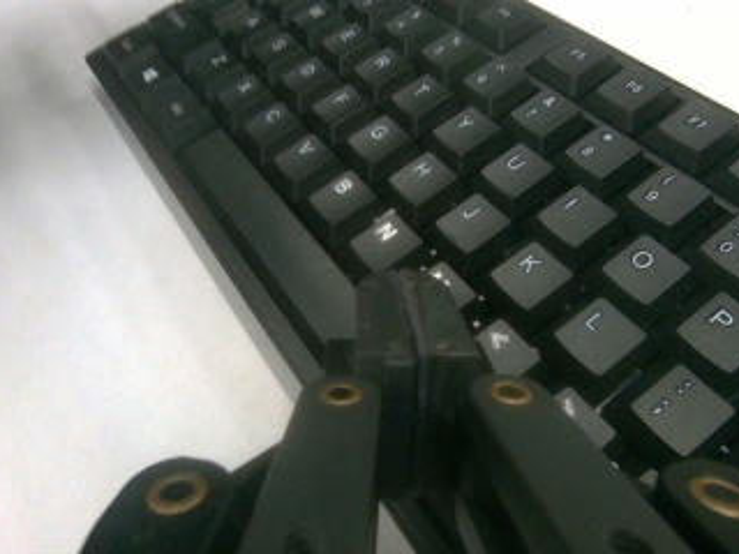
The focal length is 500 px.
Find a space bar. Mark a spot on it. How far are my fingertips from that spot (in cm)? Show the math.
Where the fingertips would meet: at (392, 306), depth ≈ 11.2 cm
Space bar: at (308, 285), depth ≈ 12.1 cm
Forward = object depth - fingertip depth = 12.1 - 11.2 = 0.9 cm
Right of the fingertips ≈ -1.9 cm
Down from the fingertips ≈ -0.5 cm
Distance = sqrt(forward^2 + right^2 + down^2) = sqrt(0.9^2 + (-1.9)^2 + (-0.5)^2) = 2.2 cm
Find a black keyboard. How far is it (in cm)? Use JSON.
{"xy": [433, 137], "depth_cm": 13.6}
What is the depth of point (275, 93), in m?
0.162
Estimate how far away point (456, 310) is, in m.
0.085
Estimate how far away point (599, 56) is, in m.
0.138
